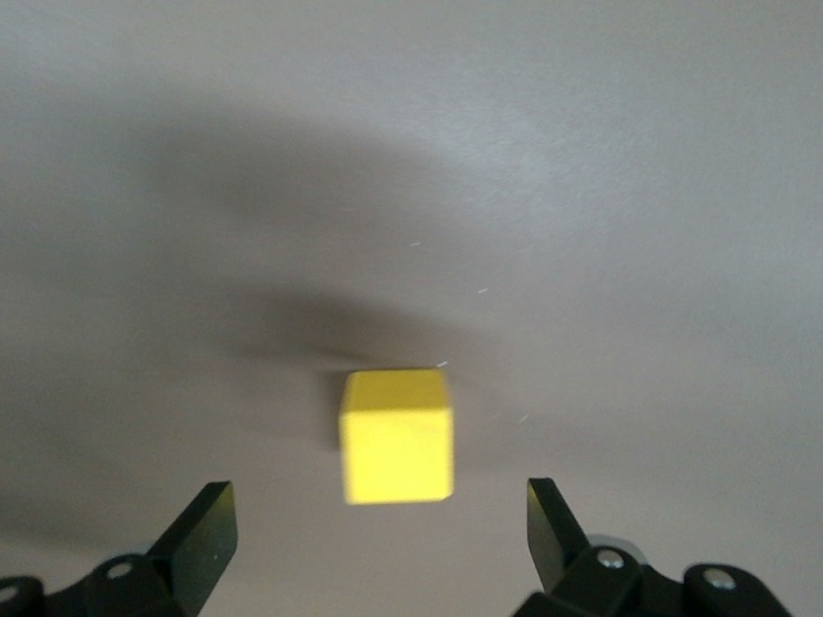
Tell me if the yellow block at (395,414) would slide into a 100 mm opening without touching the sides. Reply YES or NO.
YES
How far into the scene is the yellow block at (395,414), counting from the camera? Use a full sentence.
The yellow block at (395,414) lies at roughly 23.4 cm from the camera.
